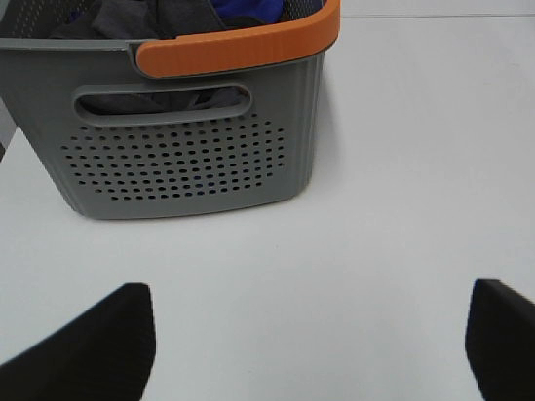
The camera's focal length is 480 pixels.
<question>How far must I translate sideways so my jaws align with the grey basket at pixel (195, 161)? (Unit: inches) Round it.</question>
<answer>4 in to the left or so.</answer>
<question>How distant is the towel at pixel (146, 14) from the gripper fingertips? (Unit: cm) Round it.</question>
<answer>43 cm in a straight line.</answer>
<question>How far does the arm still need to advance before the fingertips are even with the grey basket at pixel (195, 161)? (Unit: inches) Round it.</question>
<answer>11 in more.</answer>
